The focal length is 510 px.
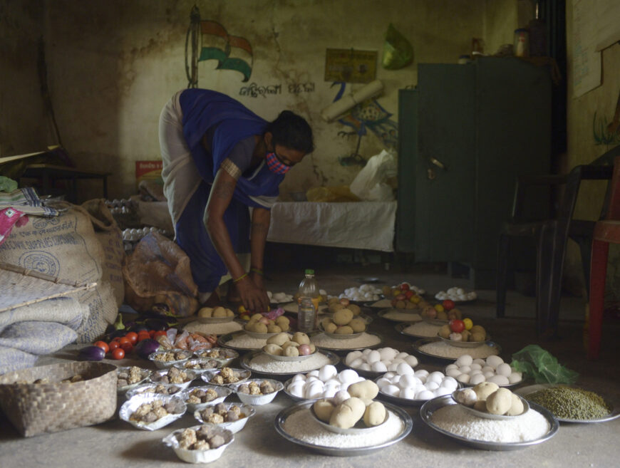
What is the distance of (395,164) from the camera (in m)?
5.44

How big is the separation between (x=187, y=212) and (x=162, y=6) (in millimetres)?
4383

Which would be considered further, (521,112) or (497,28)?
(497,28)

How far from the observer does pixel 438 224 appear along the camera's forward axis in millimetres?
4301

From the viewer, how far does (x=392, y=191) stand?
205 inches

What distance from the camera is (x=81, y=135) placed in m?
6.59

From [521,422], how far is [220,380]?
948 millimetres

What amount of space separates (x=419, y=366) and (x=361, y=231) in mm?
2896

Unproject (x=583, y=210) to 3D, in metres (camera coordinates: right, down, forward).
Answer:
(1.97, -0.17, 3.65)

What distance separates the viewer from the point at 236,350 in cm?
223

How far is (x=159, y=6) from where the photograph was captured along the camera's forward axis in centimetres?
650

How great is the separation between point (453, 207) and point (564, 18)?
1742mm

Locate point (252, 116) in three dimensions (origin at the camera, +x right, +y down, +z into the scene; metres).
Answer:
(-0.36, -0.74, 3.18)

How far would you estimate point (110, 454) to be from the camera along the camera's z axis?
53.1 inches

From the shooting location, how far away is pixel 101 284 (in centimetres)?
260

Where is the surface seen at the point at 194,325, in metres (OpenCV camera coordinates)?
(-0.59, 0.47, 2.62)

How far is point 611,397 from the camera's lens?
1773mm

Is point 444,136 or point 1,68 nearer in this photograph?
point 444,136

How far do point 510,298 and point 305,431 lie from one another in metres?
2.77

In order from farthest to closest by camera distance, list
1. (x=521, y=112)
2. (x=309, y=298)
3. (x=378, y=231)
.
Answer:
(x=378, y=231) > (x=521, y=112) > (x=309, y=298)

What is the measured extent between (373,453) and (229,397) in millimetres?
603

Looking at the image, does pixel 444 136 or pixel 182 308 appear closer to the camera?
pixel 182 308

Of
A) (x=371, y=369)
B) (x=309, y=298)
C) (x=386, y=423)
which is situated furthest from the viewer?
(x=309, y=298)
